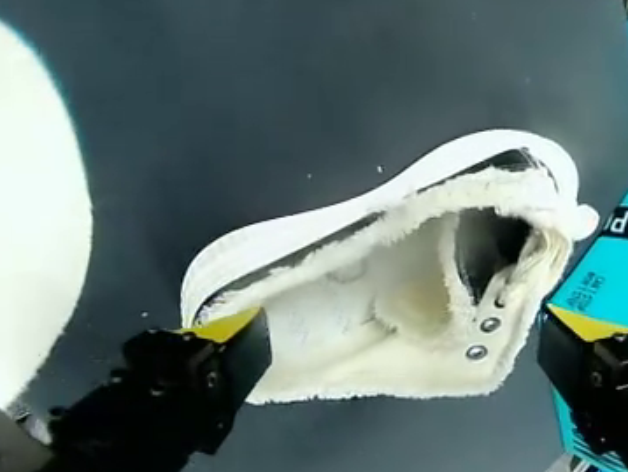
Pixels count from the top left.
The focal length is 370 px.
How far apart are point (337, 214) and point (616, 169) in real space, point to point, in millimetres?
About 348 mm.
Looking at this photo, what's the depth of point (616, 169), in millimetres?
About 309 mm.
Depth to point (293, 241), please. Report lengths in millimetres.
About 185 mm.
What's the z-distance of point (337, 214) from the camera, in millimetres?
About 199 mm.
Give the depth of point (369, 143) relative to the camera. Report lengths in millimetres.
About 201 mm.
